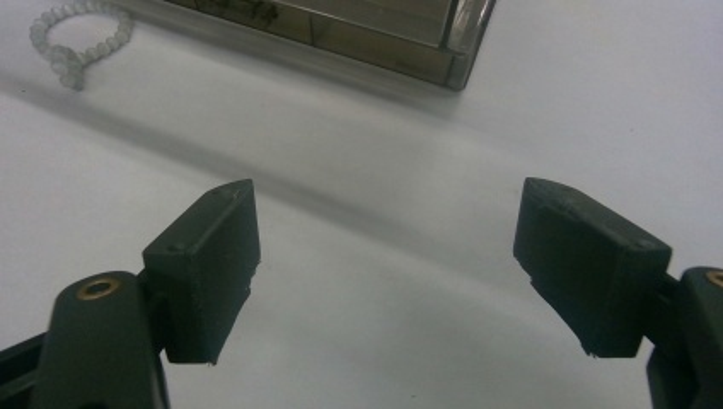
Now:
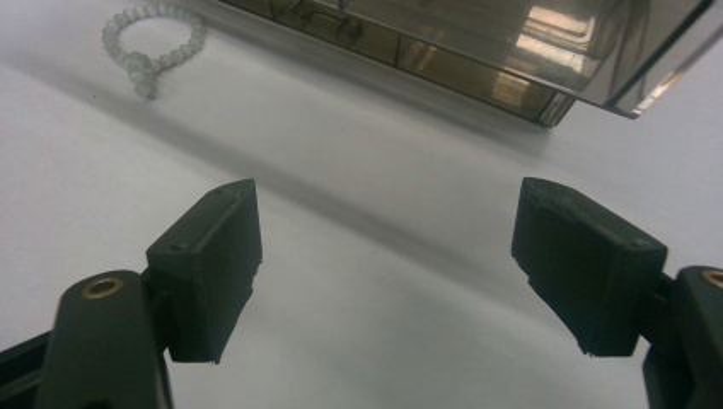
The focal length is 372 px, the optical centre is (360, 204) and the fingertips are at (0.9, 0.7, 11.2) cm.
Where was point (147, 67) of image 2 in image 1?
[72, 59]
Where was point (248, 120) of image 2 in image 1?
[173, 104]
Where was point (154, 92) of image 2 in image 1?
[81, 83]
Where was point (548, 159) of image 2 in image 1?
[459, 120]
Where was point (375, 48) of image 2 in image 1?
[290, 28]
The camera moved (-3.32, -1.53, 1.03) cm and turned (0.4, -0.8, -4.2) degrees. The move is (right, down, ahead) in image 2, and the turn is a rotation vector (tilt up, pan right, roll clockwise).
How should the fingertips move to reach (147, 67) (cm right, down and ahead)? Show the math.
In image 1: (72, 59)
Lens distortion: small
Corrected for the turn = (72, 59) rotated by (-0.4, 0.8, 4.2) degrees = (92, 43)
Disparity in x = 92 − 147 = -55 px
Pixels from centre = 92 − 360 = -268 px
Depth = (focal length × move right − pixels from centre × move ahead) ÷ disparity = (372 × (-3.32) − (-268) × 1.03) ÷ (-55) = (-1235.04 − (-276.04)) ÷ (-55) = -959 ÷ (-55) = 17.4 cm
Right of the camera = (x − centre x) × depth ÷ focal length = (147 − 360) × 17.4 ÷ 372 = -10.0 cm
Down from the camera = (y − centre y) × depth ÷ focal length = (67 − 204) × 17.4 ÷ 372 = -6.4 cm
From the fingertips = (right, down, depth) − fingertips = (-10.0, -6.4, 17.4) − (0.9, 0.7, 11.2) = (-10.9, -7.1, 6.2) cm
Between the fingers? no
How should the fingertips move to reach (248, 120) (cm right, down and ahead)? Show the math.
In image 1: (173, 104)
Lens distortion: small
Corrected for the turn = (173, 104) rotated by (-0.4, 0.8, 4.2) degrees = (187, 94)
Disparity in x = 187 − 248 = -61 px
Pixels from centre = 187 − 360 = -173 px
Depth = (focal length × move right − pixels from centre × move ahead) ÷ disparity = (372 × (-3.32) − (-173) × 1.03) ÷ (-61) = (-1235.04 − (-178.19)) ÷ (-61) = -1056.85 ÷ (-61) = 17.3 cm
Right of the camera = (x − centre x) × depth ÷ focal length = (248 − 360) × 17.3 ÷ 372 = -5.2 cm
Down from the camera = (y − centre y) × depth ÷ focal length = (120 − 204) × 17.3 ÷ 372 = -3.9 cm
From the fingertips = (right, down, depth) − fingertips = (-5.2, -3.9, 17.3) − (0.9, 0.7, 11.2) = (-6.1, -4.6, 6.1) cm
Between the fingers? no
